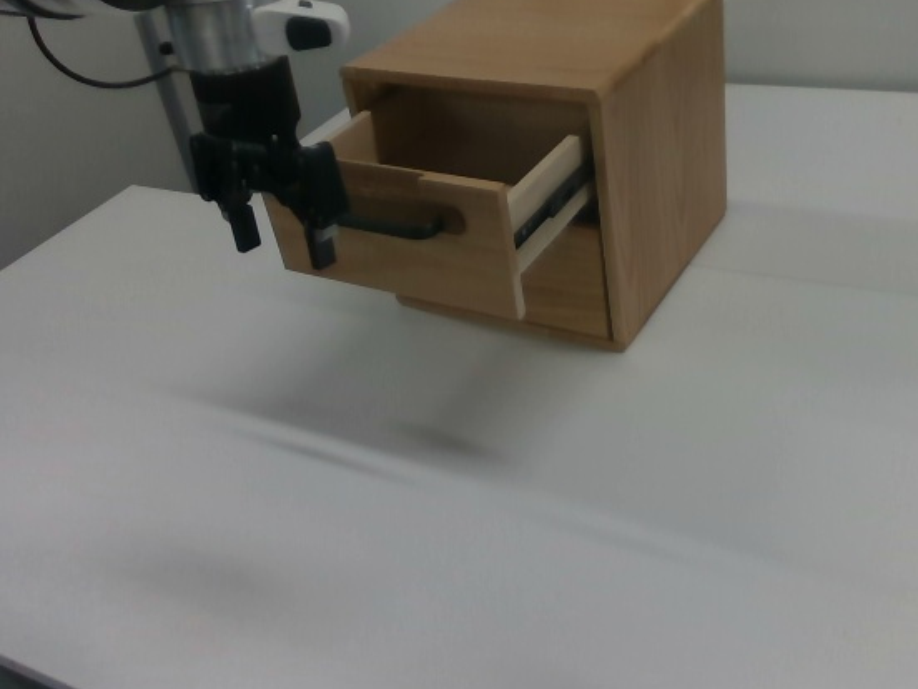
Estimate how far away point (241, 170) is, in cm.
80.3
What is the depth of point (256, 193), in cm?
81.2
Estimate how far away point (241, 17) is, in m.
0.717
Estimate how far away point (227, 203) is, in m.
0.837
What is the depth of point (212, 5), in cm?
70.8
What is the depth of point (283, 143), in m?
0.772
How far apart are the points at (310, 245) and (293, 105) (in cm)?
10.9
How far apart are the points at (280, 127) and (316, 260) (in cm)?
10.9
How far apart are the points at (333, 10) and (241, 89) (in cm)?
8.9
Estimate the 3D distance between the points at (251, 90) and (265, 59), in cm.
2.7
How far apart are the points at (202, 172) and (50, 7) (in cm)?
19.8
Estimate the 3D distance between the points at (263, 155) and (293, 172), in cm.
2.6
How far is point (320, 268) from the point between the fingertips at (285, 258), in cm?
5.0
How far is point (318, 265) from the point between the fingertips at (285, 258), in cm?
5.1
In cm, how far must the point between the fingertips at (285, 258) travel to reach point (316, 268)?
5.1
